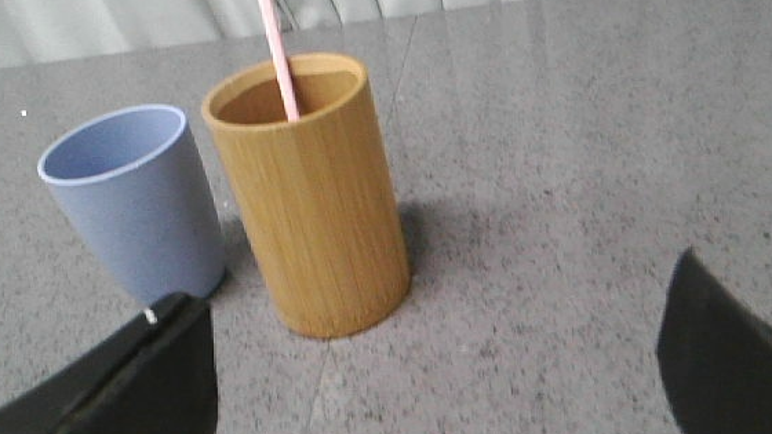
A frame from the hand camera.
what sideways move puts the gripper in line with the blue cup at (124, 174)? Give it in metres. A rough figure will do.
Close to 0.15 m to the left.
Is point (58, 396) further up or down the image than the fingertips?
Point (58, 396) is further down in the image.
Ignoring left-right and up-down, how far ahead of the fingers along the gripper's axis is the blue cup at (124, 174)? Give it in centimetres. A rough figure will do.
22 cm more.
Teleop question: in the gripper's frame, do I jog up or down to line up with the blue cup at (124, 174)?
It's down in the gripper's frame.
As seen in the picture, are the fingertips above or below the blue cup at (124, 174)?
The fingertips appear below the blue cup at (124, 174) in the picture.
